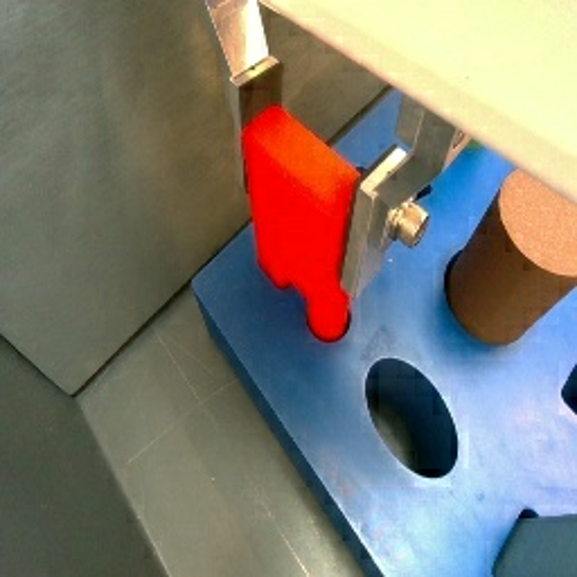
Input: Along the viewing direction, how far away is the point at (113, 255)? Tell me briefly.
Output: That's 8.2 inches.
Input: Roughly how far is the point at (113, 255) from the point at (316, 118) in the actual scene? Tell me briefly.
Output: 6.4 inches or so.
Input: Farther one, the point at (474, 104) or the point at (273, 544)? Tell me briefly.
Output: The point at (273, 544) is the more distant one.
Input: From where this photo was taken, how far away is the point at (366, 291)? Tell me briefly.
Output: 7.0 inches, roughly.
